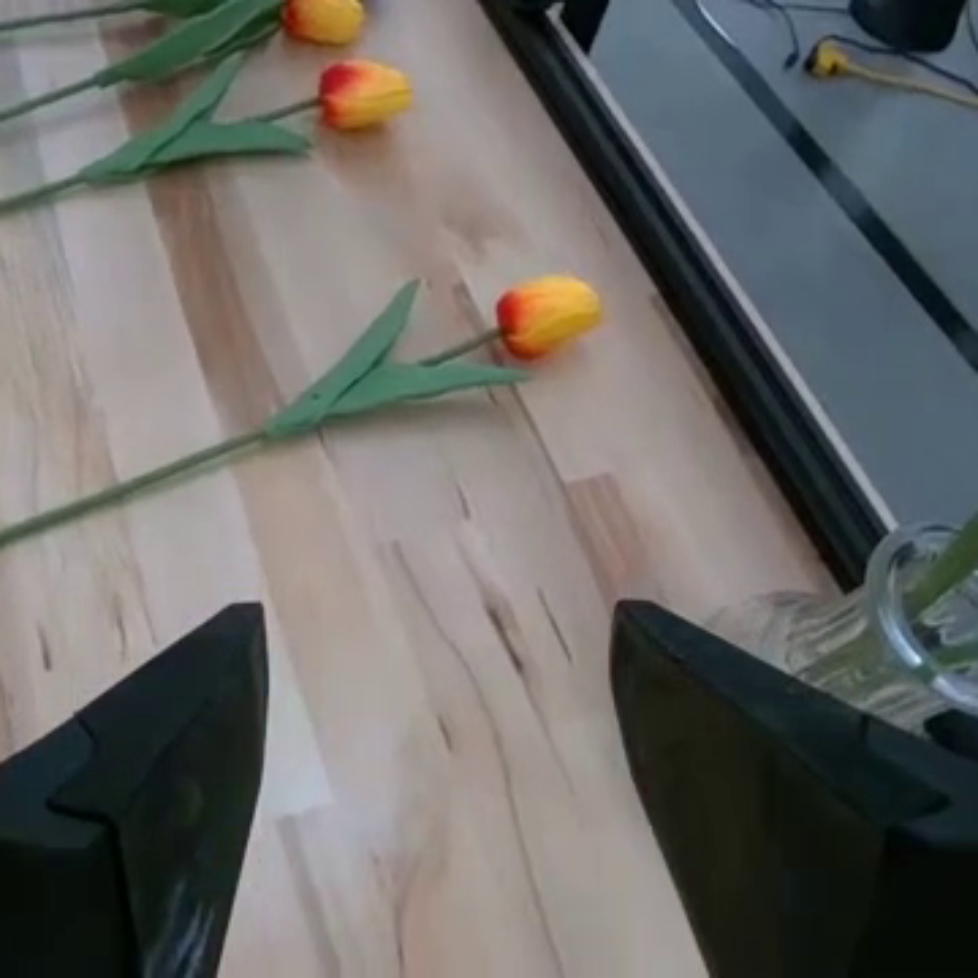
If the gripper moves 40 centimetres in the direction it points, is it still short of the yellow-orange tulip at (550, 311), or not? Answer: no
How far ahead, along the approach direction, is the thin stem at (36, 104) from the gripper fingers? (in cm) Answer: about 37.6 centimetres
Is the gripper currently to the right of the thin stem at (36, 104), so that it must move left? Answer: yes
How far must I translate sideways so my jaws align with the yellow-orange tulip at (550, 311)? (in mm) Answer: right: 70 millimetres
